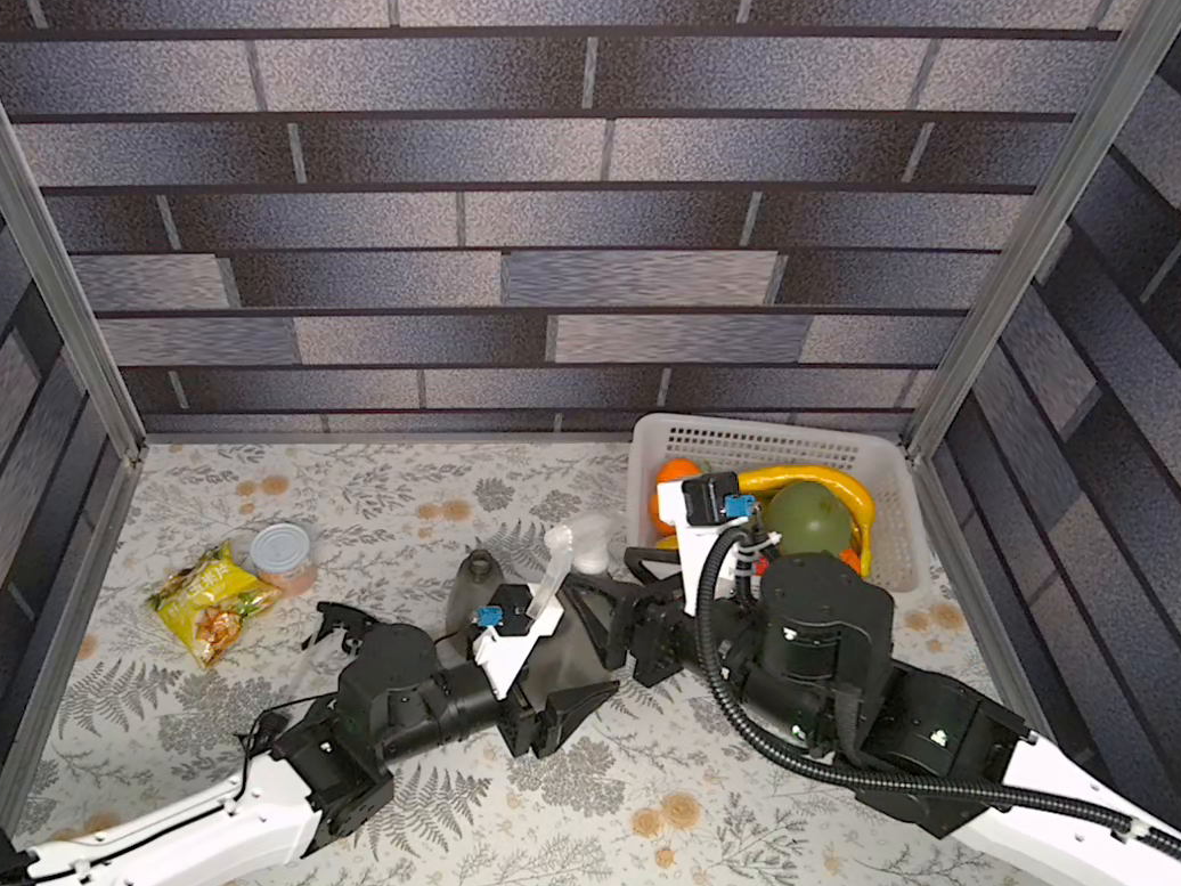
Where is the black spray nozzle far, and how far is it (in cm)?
(333, 616), 102.7 cm
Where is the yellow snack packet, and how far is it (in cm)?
(208, 602), 100.7 cm
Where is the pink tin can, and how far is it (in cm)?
(279, 553), 102.9 cm
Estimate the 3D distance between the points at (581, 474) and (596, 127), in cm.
46.6
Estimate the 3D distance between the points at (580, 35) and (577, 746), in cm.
76.3
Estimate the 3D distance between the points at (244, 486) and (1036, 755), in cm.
99.0
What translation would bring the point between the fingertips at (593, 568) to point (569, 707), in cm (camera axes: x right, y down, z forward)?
-1.9, 10.9, -0.2
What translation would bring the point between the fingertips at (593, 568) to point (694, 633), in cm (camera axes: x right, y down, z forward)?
5.6, 3.8, -9.2
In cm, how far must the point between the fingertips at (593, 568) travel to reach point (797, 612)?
20.8
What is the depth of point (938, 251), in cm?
104.5
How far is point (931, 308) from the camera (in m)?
1.112
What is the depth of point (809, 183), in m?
0.974
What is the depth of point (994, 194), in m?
0.993
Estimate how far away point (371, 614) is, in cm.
104.1
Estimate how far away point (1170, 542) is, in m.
0.814
